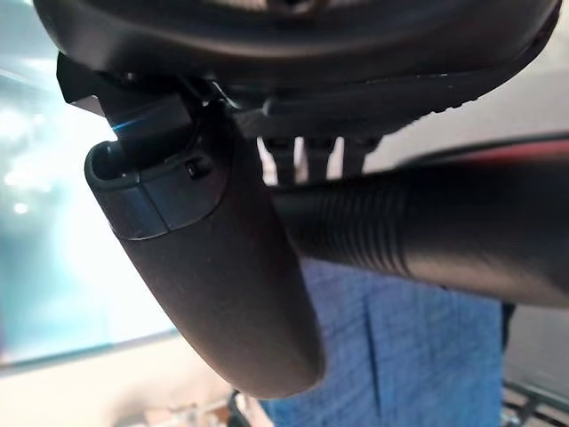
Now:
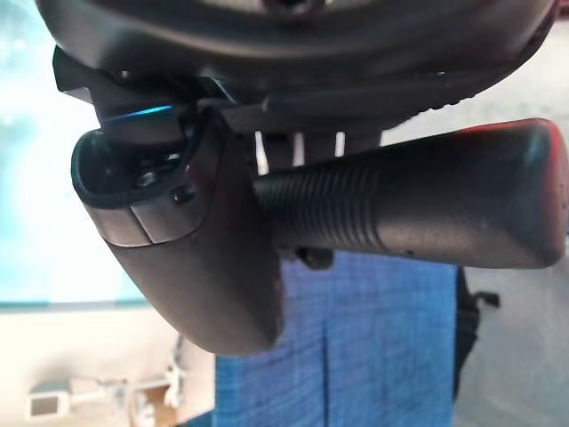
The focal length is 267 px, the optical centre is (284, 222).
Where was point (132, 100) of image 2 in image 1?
on the gripper
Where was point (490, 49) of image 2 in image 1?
on the gripper
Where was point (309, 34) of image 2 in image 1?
on the gripper
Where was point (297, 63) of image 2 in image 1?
on the gripper
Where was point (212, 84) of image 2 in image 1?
on the gripper
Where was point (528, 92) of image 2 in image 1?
hidden
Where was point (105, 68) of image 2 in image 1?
on the gripper
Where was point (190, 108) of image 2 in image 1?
on the gripper
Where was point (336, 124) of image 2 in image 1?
on the gripper
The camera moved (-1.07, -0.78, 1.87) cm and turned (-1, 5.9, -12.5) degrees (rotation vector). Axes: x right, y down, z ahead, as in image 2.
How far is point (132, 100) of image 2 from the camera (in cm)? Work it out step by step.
Match in image 1: it moves with the camera, so can't triangulate
Depth by eye ≈ 5.2 cm
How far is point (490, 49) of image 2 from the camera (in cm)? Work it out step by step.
Match in image 1: it moves with the camera, so can't triangulate
Depth by eye ≈ 4.9 cm
